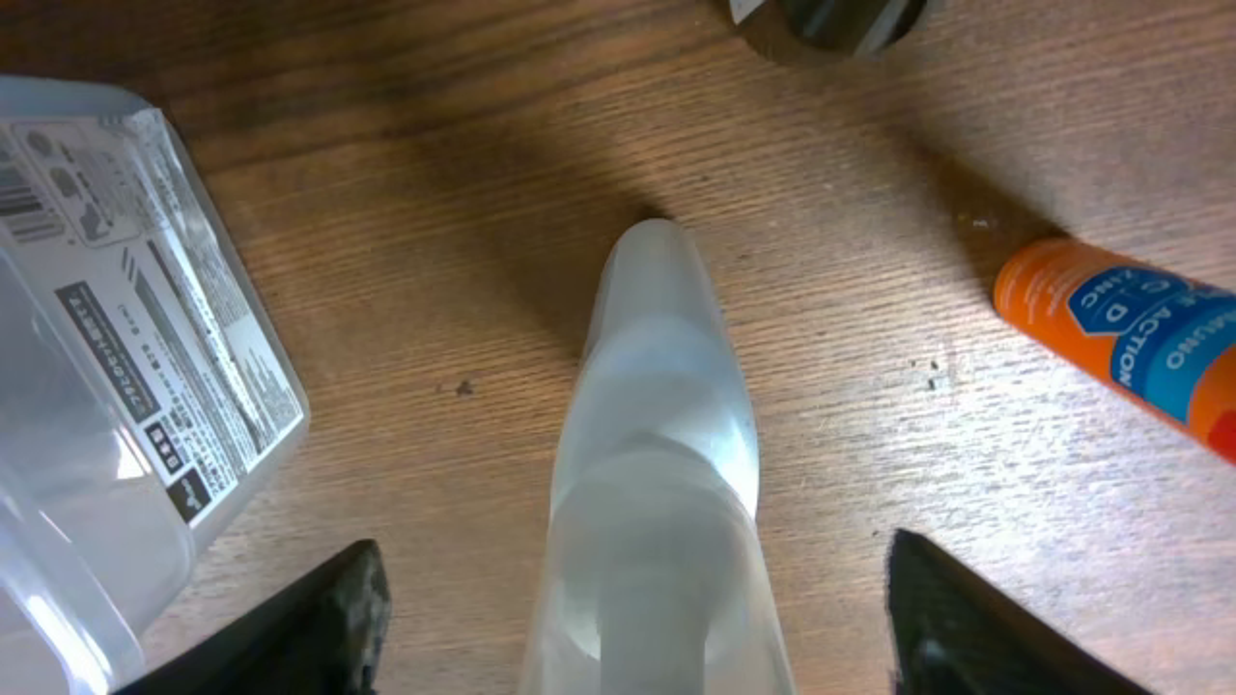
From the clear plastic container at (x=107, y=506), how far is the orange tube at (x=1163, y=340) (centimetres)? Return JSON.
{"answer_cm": 20.3}
